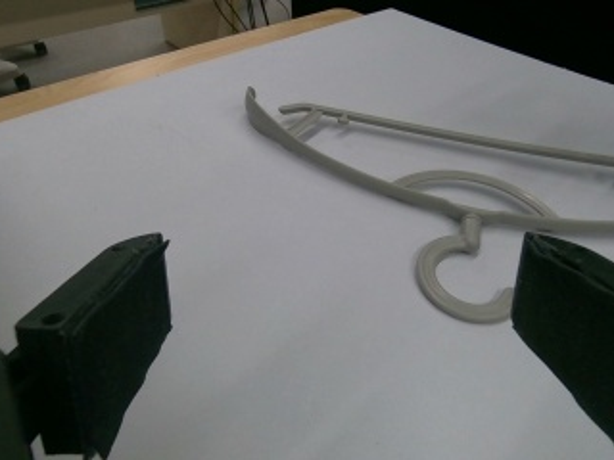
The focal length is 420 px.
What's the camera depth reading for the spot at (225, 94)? 16.4 inches
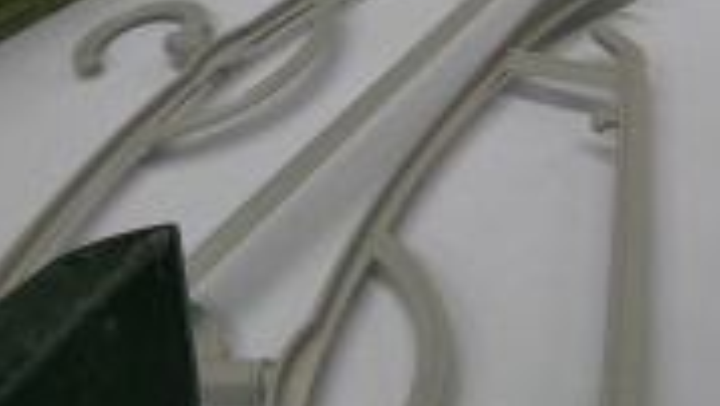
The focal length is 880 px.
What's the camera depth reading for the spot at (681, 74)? 13.1 inches
